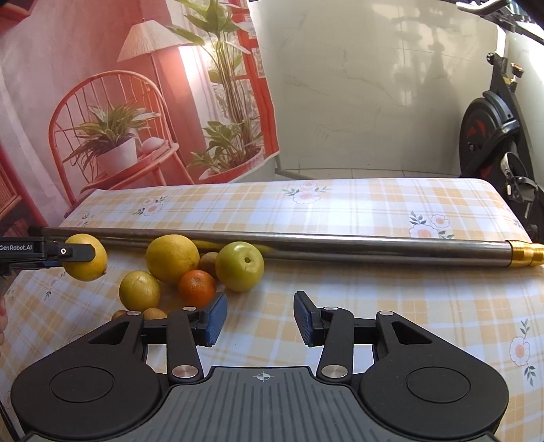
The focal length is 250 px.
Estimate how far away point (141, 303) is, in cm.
22.7
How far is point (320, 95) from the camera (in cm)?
107.1
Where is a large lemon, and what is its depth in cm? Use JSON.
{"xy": [170, 255], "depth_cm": 24.5}
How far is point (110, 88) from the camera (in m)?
0.57
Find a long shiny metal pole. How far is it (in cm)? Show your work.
Pixel: (282, 246)
Endpoints: (292, 259), (293, 233)
Size in the image = √((293 - 292)² + (259 - 233)²) = 26 px
True size ≈ 2.6 cm
Depth = focal length × true size / size in the image = 250 × 2.6 / 26 = 25.0 cm
